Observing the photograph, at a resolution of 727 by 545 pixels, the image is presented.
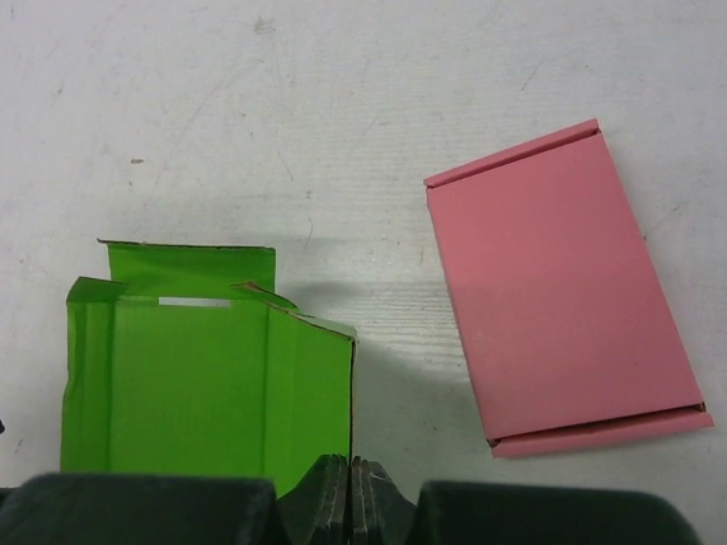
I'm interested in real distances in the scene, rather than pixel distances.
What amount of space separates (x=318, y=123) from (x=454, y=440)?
176mm

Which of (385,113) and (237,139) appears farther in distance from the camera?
(237,139)

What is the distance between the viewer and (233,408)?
0.23 meters

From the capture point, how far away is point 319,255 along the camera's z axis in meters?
0.26

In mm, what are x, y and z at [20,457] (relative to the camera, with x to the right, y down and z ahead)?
(-223, 121, 315)

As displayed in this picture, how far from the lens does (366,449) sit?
0.24 meters

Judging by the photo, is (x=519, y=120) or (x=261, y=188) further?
(x=261, y=188)

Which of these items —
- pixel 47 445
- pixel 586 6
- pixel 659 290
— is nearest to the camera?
pixel 659 290

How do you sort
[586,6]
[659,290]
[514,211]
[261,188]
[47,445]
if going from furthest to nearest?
[47,445], [261,188], [586,6], [514,211], [659,290]

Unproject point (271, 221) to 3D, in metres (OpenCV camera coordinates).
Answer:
(-0.051, -0.028, 0.274)

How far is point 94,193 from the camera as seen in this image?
0.32 metres

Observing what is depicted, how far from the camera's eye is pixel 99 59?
1.105 ft

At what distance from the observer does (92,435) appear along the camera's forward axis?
0.23 m

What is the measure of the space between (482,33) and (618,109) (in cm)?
7.5

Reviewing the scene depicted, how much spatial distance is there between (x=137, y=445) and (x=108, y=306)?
6.8 centimetres

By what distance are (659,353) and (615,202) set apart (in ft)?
0.19

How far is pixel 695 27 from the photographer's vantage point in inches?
8.49

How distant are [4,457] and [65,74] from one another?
267 millimetres

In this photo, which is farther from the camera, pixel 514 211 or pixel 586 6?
pixel 586 6

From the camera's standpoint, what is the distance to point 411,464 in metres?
0.23

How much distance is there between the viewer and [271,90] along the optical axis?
28.5 cm

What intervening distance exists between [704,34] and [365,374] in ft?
0.69

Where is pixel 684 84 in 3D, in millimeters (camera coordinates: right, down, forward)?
(136, -80, 214)
